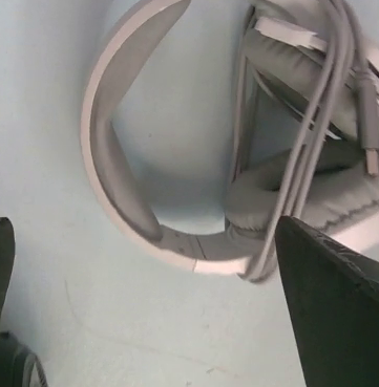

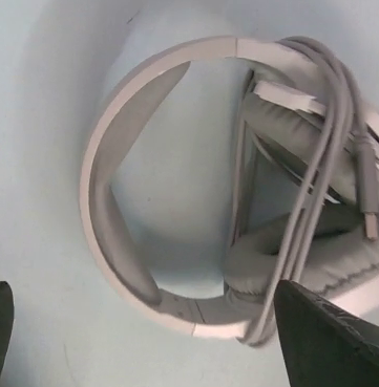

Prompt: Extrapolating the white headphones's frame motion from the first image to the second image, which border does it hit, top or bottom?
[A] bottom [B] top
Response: [A]

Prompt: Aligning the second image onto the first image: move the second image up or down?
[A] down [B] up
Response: [B]

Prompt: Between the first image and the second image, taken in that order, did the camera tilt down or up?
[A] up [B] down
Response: [A]

